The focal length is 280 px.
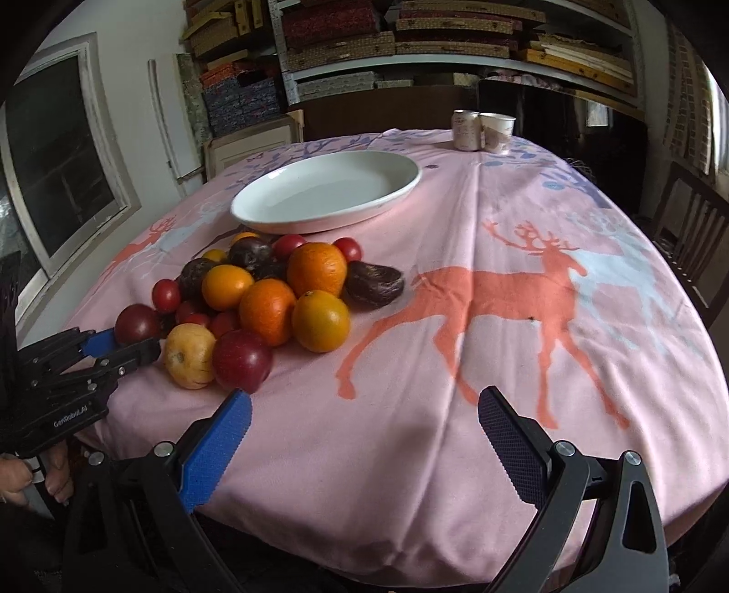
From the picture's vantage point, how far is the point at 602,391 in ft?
0.384

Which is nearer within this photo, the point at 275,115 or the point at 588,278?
the point at 588,278

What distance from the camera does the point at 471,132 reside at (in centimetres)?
46.9

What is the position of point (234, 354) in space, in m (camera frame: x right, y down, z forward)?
(-0.073, 0.024, 0.142)

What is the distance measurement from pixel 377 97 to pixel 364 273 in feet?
4.293

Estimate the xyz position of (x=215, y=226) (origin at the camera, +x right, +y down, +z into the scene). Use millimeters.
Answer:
(-235, -132, 377)

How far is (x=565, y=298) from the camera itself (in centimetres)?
17.7

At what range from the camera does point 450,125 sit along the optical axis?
3.453 feet

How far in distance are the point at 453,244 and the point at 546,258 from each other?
90 millimetres

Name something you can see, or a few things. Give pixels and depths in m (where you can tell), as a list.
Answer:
- wooden chair (688, 228)
- can (465, 130): 0.469 m
- paper cup (497, 130): 0.436 m

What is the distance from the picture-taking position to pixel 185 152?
1201mm

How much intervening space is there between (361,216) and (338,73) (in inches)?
52.62

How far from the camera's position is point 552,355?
14.4 cm

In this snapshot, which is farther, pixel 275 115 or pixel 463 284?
pixel 275 115

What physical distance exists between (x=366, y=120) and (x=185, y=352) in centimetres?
137.4

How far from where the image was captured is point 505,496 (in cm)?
9.3

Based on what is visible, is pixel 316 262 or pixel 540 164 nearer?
pixel 316 262

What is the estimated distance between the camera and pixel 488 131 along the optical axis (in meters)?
0.450
